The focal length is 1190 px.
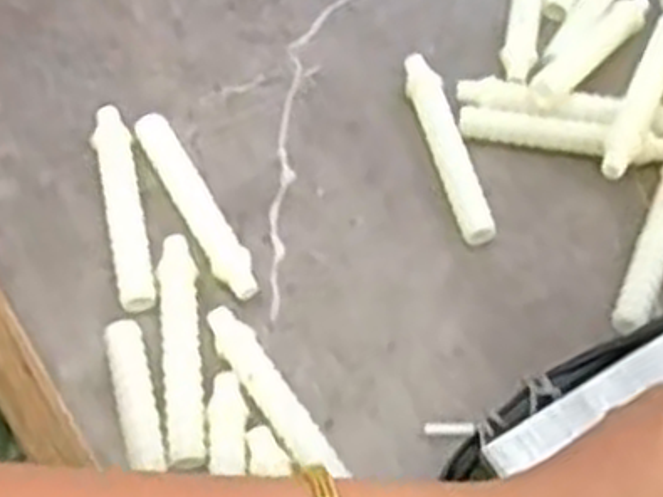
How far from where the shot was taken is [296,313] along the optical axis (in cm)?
47.9

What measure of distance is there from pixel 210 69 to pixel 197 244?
9.9 centimetres

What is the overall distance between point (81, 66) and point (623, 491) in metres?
0.327

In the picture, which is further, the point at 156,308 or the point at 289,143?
the point at 289,143

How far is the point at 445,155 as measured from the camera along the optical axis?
1.655 feet

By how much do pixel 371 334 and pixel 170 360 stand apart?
80 millimetres

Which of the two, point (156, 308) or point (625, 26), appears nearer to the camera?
point (156, 308)

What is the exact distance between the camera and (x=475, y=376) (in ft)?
1.538

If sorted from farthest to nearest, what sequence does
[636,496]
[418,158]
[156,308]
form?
1. [418,158]
2. [156,308]
3. [636,496]

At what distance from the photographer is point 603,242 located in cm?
49.9

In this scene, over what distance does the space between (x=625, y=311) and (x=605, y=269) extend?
28 millimetres

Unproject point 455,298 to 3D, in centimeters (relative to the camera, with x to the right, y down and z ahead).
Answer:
(5.1, 2.0, 48.6)

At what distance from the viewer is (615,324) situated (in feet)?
1.537

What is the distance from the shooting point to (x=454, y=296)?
0.486 metres

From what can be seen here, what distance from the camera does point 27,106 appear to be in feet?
1.734

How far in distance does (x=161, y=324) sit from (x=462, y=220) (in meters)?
0.129

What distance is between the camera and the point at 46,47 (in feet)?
1.788

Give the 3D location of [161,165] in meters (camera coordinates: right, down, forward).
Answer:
(-0.071, -0.035, 0.505)

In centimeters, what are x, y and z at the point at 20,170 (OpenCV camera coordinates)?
(-13.1, -3.3, 51.0)

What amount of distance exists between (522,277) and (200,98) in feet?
0.542

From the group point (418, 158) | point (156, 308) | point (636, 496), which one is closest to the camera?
point (636, 496)

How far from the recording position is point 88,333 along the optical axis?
1.544ft

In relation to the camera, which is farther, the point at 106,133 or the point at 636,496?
the point at 106,133
